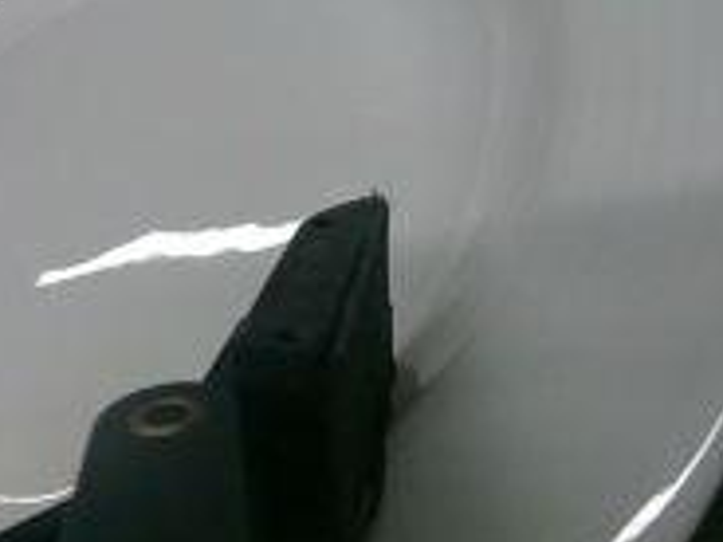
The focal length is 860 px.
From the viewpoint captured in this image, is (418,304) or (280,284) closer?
(280,284)

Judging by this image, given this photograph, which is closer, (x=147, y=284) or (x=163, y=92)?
(x=147, y=284)

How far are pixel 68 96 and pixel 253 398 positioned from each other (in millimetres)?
115

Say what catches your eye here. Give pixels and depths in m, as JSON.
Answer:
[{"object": "plate", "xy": [147, 37], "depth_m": 0.167}]

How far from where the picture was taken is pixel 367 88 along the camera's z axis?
0.454 ft

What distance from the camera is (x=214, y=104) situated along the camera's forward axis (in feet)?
0.497

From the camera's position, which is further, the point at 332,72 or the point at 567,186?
the point at 332,72

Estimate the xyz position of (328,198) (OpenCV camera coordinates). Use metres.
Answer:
(-0.005, -0.011, 0.129)

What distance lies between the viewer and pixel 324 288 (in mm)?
77

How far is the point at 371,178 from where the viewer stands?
126 millimetres

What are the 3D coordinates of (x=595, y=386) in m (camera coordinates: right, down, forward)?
(0.021, 0.010, 0.074)

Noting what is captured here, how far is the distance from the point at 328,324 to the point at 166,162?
84 mm

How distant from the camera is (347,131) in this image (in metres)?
0.135

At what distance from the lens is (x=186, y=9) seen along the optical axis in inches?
6.55

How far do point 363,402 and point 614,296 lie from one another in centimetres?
2.5

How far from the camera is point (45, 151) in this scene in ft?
0.531

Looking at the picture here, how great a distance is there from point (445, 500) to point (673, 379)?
22 millimetres

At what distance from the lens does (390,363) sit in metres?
0.087
